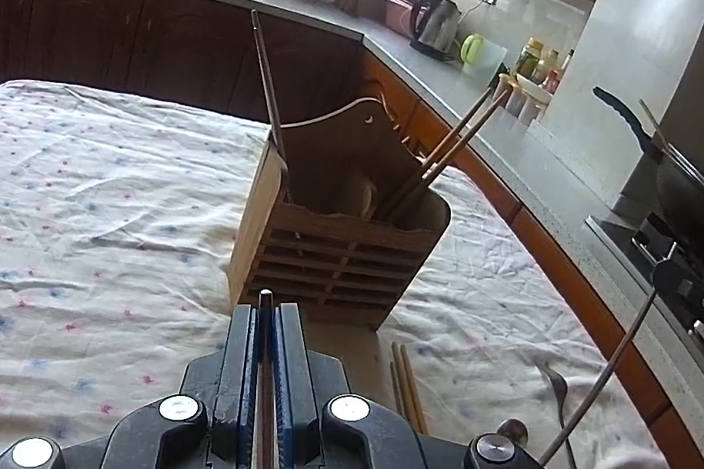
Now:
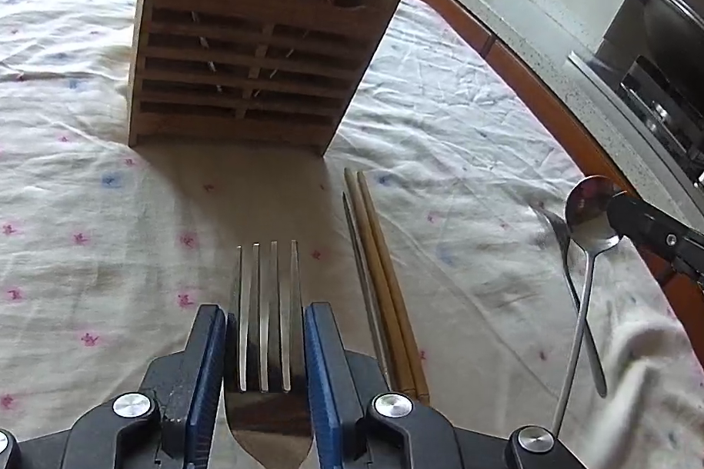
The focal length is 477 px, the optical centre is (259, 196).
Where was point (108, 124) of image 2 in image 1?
[216, 298]
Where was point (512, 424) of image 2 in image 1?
out of view
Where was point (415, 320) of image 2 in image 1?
hidden
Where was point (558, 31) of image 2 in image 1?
[580, 188]
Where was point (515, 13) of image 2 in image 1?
[542, 178]
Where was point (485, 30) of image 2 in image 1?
[513, 197]
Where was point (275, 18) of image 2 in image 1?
[358, 239]
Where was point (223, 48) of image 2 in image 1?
[316, 258]
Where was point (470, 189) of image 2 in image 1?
[488, 356]
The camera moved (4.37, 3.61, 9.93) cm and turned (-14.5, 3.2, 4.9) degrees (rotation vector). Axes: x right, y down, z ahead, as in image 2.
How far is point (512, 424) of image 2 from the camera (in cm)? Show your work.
Same point in image 1: out of view, so can't triangulate
Depth by eye: about 21.9 cm
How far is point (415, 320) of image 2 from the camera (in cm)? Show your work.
Same point in image 1: hidden, so can't triangulate
Depth by eye: about 25.6 cm
